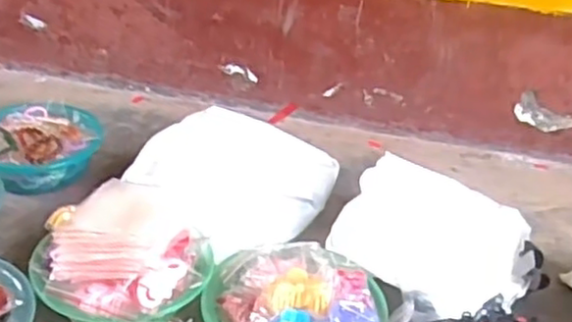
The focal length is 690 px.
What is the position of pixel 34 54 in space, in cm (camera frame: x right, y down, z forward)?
(-57.0, -24.2, 155.3)

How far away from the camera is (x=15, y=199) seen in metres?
1.136

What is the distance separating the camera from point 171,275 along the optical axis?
0.881 meters

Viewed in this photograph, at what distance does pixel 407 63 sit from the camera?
141.8cm

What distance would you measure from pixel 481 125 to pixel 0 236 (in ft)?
3.199

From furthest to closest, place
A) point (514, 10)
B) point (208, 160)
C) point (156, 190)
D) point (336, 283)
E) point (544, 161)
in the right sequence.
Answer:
point (544, 161)
point (514, 10)
point (208, 160)
point (156, 190)
point (336, 283)

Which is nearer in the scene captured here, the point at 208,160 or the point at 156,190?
the point at 156,190

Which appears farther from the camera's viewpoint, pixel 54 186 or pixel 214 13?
pixel 214 13

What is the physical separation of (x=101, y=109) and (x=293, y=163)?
46.5 centimetres

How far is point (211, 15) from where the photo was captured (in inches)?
56.13

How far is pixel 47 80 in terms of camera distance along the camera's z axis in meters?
1.546

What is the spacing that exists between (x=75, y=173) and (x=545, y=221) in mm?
840

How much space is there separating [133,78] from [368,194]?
67.5 cm

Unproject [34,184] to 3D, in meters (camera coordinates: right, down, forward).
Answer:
(-0.421, 0.039, 1.151)

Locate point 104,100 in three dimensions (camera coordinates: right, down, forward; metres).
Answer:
(-0.390, -0.130, 1.475)

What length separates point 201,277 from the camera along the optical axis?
91.7cm

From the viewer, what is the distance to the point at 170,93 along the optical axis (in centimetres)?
153.7

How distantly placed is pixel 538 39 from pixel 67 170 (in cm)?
91.9

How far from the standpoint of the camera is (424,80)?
56.45 inches

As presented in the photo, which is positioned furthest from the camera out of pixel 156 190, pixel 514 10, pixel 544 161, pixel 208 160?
pixel 544 161

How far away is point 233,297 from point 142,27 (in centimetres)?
77.0

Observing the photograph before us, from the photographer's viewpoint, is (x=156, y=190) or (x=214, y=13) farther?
(x=214, y=13)

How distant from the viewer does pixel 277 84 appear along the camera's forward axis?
4.883 ft
